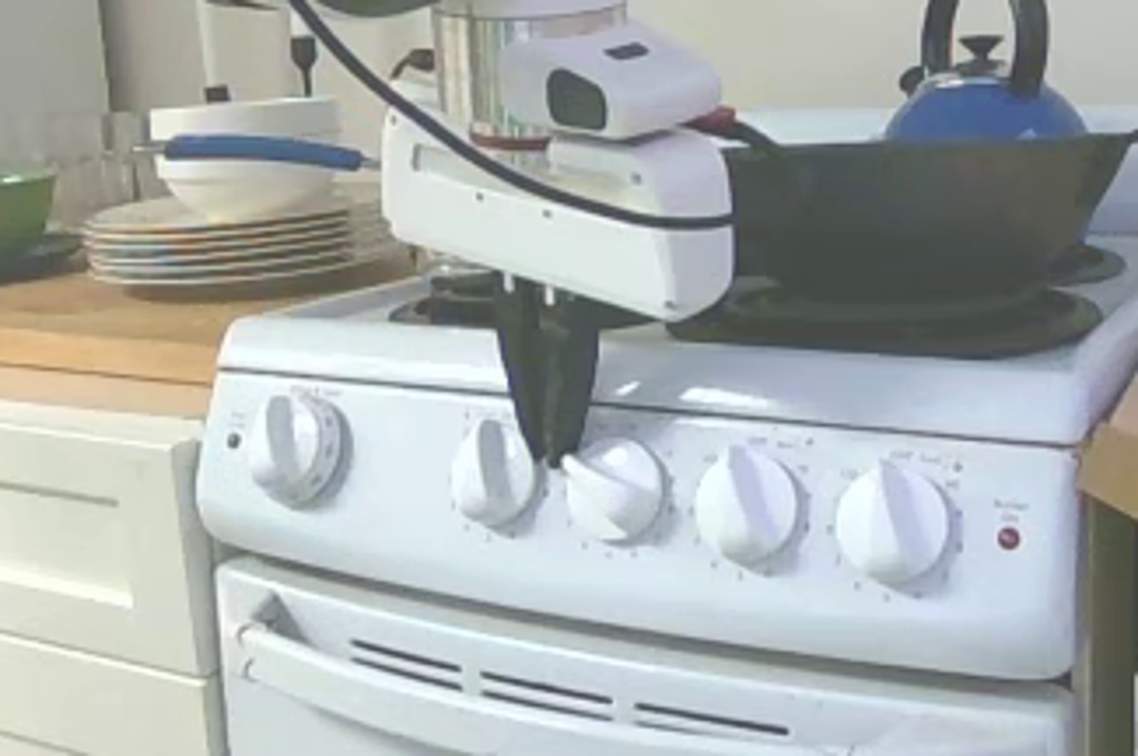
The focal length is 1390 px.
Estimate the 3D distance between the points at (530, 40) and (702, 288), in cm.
12.5
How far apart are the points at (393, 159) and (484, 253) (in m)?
0.073
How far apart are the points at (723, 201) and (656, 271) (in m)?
0.041
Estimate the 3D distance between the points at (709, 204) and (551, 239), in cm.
8.0
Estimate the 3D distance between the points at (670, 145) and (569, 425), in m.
0.166
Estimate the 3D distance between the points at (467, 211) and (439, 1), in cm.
14.1
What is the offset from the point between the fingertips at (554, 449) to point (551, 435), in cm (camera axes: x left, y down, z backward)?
0.0, -1.0, 1.8
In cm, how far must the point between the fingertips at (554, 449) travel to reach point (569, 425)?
2.1
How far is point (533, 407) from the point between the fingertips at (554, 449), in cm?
2.8
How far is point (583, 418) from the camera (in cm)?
66.9
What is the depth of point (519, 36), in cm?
57.4
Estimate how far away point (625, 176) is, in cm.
57.0
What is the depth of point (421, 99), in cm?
65.8
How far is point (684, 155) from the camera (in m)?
0.570
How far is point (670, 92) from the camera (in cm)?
56.4
